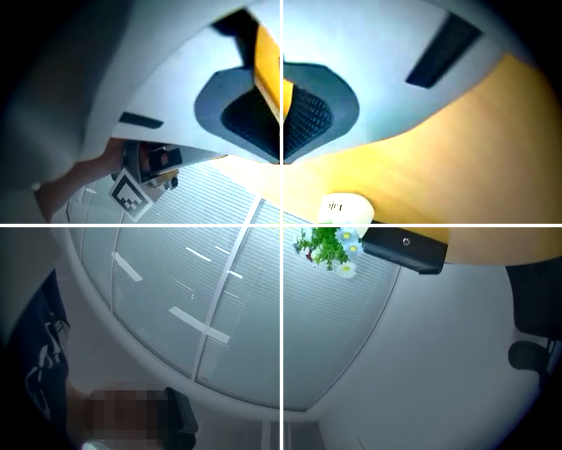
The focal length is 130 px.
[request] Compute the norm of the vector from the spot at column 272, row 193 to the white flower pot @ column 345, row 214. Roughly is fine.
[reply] 330 mm
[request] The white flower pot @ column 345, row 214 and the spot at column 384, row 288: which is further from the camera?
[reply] the spot at column 384, row 288
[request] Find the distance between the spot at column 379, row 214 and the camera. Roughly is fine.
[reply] 283 mm
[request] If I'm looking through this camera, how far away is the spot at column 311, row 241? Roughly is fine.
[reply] 272 mm
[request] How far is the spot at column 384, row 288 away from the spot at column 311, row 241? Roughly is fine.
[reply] 969 mm
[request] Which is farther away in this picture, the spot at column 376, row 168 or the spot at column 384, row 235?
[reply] the spot at column 384, row 235
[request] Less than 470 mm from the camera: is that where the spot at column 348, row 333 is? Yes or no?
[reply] no
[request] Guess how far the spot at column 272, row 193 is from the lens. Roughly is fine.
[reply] 518 mm
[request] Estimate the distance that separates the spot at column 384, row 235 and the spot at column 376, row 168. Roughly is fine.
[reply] 216 mm
